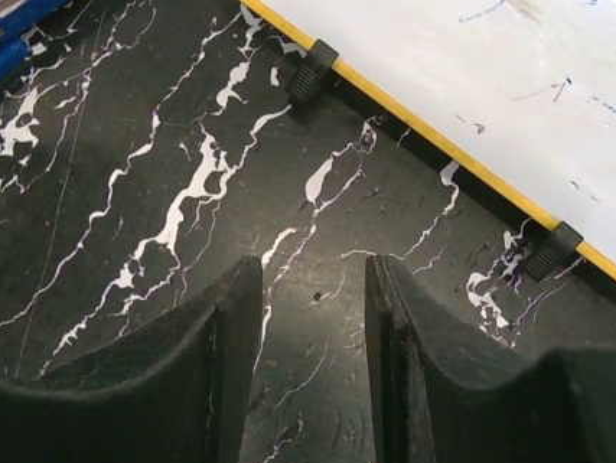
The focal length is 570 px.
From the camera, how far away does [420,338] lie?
0.286 ft

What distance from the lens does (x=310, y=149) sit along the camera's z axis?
30.4cm

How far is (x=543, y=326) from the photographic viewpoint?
0.288 m

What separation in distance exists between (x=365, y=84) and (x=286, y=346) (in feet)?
0.447

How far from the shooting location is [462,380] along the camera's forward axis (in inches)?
2.56

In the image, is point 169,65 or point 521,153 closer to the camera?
point 521,153

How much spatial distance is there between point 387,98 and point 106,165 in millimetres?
150

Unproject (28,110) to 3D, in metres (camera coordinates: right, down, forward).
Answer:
(-0.149, -0.065, 0.307)

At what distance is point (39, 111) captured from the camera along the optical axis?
30.7 centimetres

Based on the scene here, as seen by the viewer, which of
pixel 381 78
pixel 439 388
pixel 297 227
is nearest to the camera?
pixel 439 388

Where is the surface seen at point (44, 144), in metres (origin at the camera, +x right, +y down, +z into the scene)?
(-0.138, -0.046, 0.304)

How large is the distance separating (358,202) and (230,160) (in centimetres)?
7.2

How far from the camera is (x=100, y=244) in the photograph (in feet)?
0.966

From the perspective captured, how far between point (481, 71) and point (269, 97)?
4.49 inches

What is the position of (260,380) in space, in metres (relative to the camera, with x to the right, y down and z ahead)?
(-0.023, 0.072, 0.283)

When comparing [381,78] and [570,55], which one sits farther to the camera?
[381,78]

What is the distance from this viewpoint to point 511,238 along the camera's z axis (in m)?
0.296

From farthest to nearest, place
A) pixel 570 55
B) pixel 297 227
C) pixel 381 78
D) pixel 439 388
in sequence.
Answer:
pixel 297 227
pixel 381 78
pixel 570 55
pixel 439 388

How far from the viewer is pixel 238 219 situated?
0.297 metres

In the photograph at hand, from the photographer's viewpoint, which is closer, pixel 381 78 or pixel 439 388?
pixel 439 388

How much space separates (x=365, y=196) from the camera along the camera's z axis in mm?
300

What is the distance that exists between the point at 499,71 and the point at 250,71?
13.4cm

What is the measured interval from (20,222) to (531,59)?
0.865ft
